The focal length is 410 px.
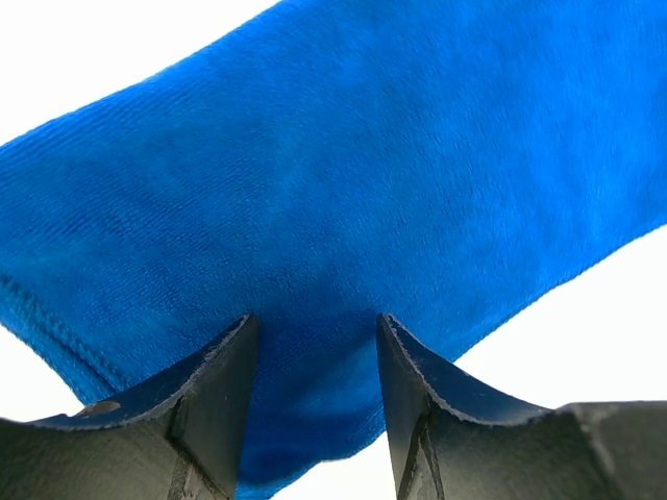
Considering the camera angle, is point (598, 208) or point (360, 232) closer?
point (360, 232)

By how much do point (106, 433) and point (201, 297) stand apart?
0.09 m

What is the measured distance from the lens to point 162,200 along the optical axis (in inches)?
4.98

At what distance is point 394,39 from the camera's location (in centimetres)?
13.9

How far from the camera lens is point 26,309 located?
120 millimetres

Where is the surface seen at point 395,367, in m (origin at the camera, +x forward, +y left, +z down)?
(0.105, -0.014, 0.029)

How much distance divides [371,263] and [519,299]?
78mm

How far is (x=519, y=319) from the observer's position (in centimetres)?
20.1

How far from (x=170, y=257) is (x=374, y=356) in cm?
8.4

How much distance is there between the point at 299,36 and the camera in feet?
0.42

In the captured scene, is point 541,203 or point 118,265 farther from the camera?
point 541,203

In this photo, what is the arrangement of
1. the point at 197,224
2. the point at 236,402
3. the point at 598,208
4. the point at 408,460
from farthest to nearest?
the point at 598,208 > the point at 197,224 > the point at 236,402 > the point at 408,460

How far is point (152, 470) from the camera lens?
60mm

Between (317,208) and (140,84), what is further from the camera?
(317,208)

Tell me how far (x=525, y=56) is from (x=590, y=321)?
0.14 meters

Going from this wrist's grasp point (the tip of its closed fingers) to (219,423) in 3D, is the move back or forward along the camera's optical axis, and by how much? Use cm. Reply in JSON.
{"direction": "back", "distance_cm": 5.4}

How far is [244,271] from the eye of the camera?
5.51 inches

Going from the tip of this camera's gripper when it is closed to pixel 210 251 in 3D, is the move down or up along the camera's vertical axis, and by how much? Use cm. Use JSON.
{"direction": "up", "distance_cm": 2.5}

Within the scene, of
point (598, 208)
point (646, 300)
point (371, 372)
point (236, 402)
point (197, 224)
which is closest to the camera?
point (236, 402)

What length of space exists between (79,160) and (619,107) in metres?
0.21

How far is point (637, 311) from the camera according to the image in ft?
0.74

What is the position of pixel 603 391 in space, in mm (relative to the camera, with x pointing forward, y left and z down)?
(234, -153, 80)

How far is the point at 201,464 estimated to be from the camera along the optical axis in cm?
8.1

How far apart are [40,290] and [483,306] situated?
0.16 metres

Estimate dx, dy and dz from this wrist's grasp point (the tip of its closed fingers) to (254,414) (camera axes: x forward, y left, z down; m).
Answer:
(0.004, 0.024, 0.036)

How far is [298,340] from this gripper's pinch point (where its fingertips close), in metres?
0.01

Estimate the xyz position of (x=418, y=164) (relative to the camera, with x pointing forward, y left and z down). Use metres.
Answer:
(0.149, -0.029, -0.033)
